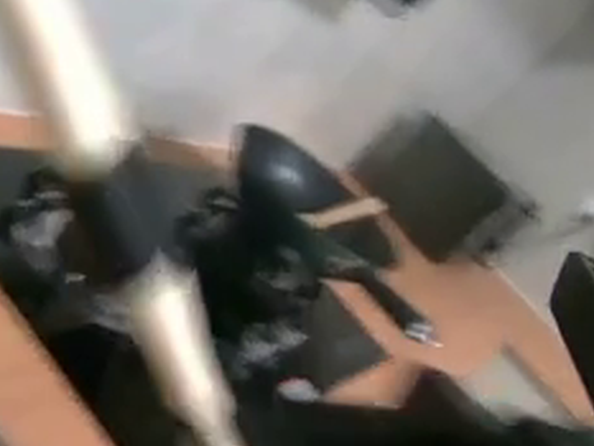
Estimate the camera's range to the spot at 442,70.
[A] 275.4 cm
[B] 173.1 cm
B
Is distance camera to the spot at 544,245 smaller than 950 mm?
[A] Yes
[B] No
B
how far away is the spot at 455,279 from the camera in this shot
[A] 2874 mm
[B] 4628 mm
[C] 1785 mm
C
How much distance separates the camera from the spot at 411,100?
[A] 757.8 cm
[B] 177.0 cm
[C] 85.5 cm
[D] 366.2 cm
B
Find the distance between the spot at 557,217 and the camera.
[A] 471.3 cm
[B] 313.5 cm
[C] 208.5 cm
C
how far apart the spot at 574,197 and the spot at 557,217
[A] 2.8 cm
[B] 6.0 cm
B
